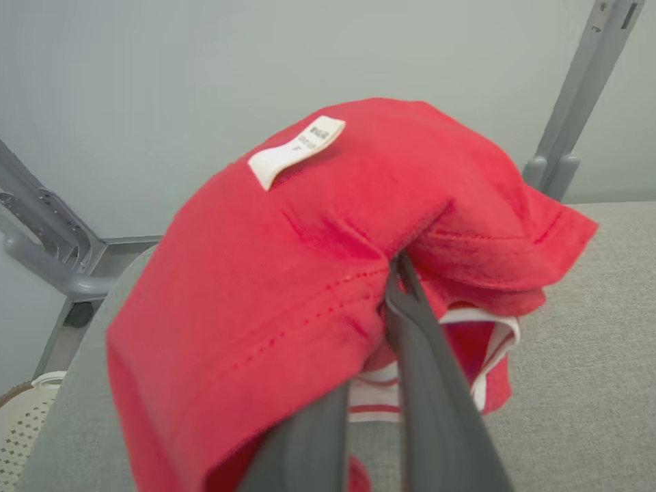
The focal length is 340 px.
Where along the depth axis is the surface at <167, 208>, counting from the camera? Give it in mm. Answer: 732 mm
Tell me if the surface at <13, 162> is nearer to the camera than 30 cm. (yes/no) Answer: no
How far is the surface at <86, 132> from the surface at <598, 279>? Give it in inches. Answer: 30.2 in
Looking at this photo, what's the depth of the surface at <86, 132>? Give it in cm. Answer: 59.6 cm
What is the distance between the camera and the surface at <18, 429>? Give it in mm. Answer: 528 mm
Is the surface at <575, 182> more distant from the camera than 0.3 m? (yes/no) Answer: yes
